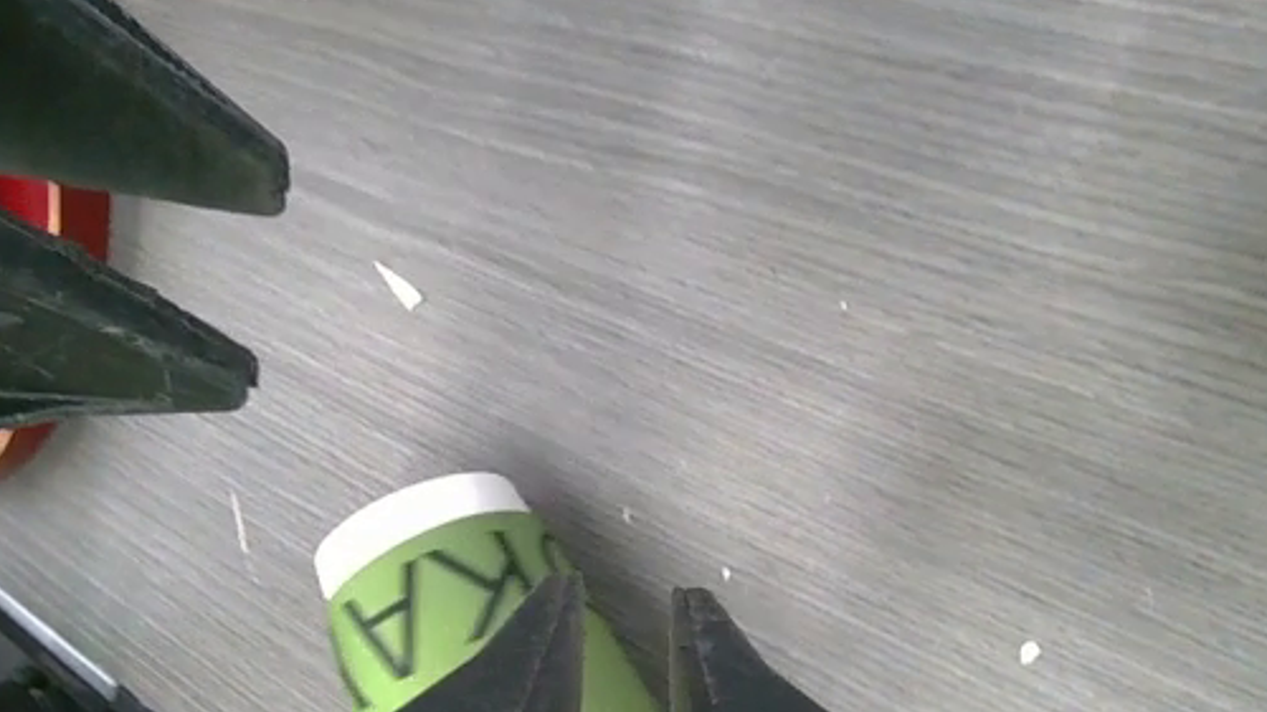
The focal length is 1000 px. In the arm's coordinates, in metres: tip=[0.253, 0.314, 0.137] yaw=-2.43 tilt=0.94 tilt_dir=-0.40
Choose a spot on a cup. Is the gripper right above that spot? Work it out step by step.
Cup: at (424, 571)
Spot straight below the gripper: (870, 539)
Error right in the image ~ -0.095 m
Error up in the image ~ -0.009 m
Image right, in the arm's axes = (cos(yaw), sin(yaw)) = (cos(-2.43), sin(-2.43)) = (-0.757, -0.653)
Image up, in the arm's axes = (-sin(yaw), cos(yaw)) = (0.653, -0.757)
Move = error right * image right + error up * image up = -0.095 * (-0.757, -0.653) + (-0.009) * (0.653, -0.757) = (0.066, 0.069) m
Target = tip + move = (0.253, 0.314) + (0.066, 0.069) = (0.319, 0.383) m
Length of the move = sqrt(0.066**2 + 0.069**2) = 0.095 m
Lined up (within 0.02 m)? 0.095 >= 0.02, so no
